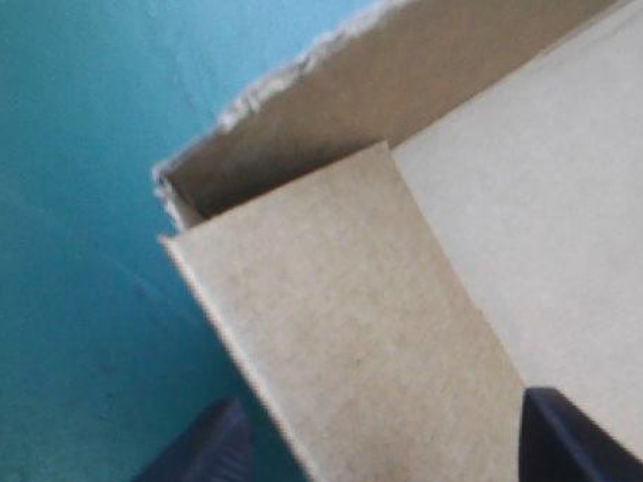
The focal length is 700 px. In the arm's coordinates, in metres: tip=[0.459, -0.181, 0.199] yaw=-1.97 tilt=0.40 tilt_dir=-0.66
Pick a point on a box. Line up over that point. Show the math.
Box: at (549, 171)
Where the gripper would land: (345, 361)
Error right in the picture ≈ 0.073 m
Error up in the picture ≈ 0.064 m
Picture right, in the arm's axes = (cos(yaw), sin(yaw)) = (cos(-1.97), sin(-1.97)) = (-0.389, -0.921)
Picture up, in the arm's axes = (-sin(yaw), cos(yaw)) = (0.921, -0.389)
Move = error right × picture right + error up × picture up = 0.073 × (-0.389, -0.921) + 0.064 × (0.921, -0.389) = (0.031, -0.092) m
Target = tip + move = (0.459, -0.181) + (0.031, -0.092) = (0.490, -0.273) m
Distance to move = √(0.031² + (-0.092)²) = 0.097 m
Lined up before moving (within 0.02 m)? 0.097 ≥ 0.02, so no
